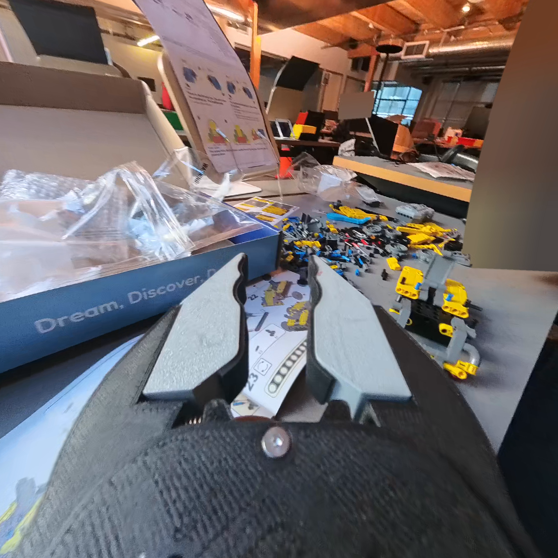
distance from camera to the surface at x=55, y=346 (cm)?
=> 17.9 cm
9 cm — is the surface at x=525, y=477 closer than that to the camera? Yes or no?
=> No
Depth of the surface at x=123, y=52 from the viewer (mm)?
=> 4503 mm
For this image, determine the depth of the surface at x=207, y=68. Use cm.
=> 48.8 cm
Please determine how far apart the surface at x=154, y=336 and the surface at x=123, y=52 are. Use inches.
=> 271.2 in
